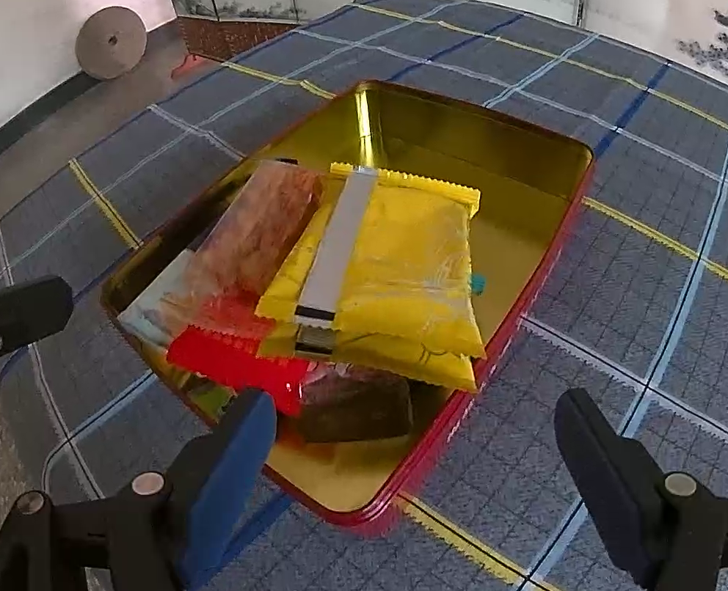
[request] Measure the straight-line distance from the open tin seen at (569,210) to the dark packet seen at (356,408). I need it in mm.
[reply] 133 mm
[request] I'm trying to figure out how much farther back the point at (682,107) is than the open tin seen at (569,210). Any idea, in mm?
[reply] 139 mm
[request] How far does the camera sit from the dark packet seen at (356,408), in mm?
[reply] 178 mm
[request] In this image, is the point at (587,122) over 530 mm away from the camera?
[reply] No
